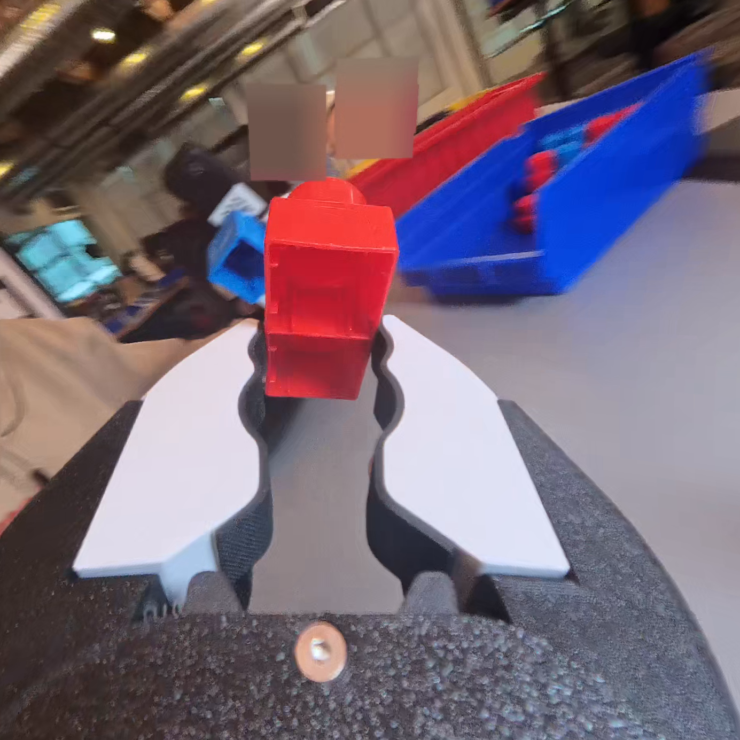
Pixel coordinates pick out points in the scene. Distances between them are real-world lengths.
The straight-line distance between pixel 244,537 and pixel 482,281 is 42.2 centimeters.
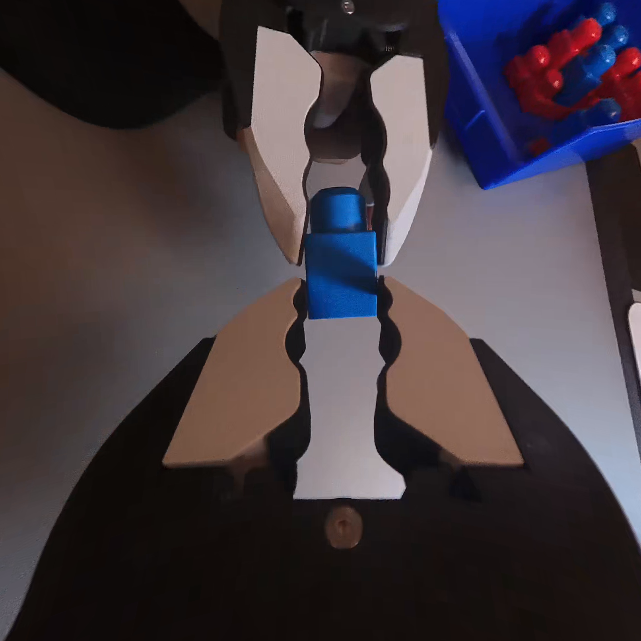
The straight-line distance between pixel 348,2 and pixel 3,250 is 21.1 centimeters.
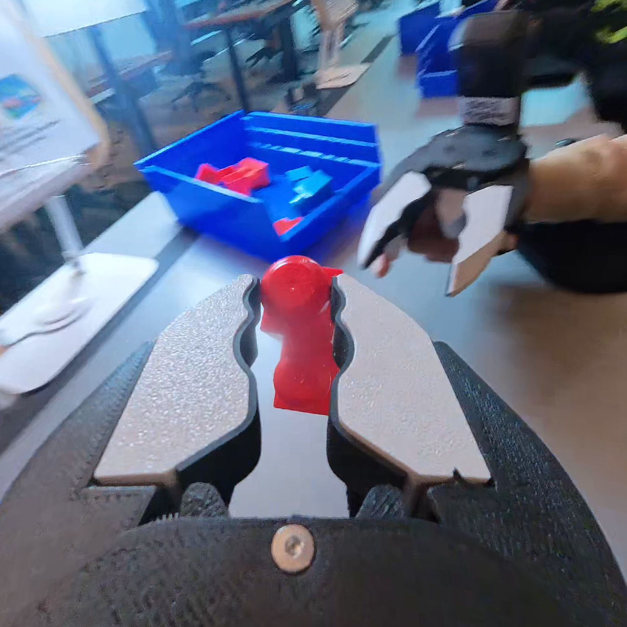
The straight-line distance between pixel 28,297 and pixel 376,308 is 56.6 centimeters.
